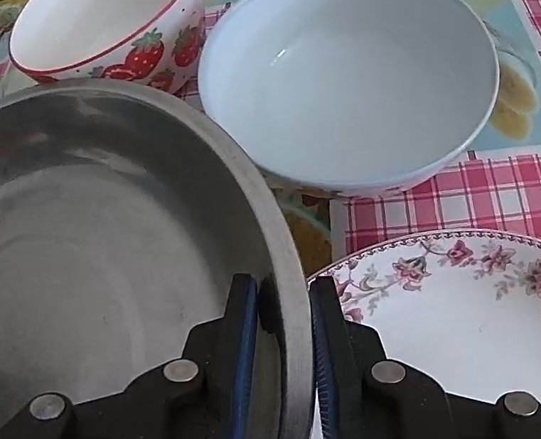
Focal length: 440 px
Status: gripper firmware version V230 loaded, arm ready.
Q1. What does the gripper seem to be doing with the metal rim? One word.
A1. Grasping

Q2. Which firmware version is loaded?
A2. The loaded firmware version is V230.

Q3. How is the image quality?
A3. Slightly soft, evenly lit

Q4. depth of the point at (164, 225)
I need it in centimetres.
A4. 16.2 centimetres

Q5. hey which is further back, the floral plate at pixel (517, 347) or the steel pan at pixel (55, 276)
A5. The steel pan

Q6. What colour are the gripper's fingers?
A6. The gripper's fingers are black.

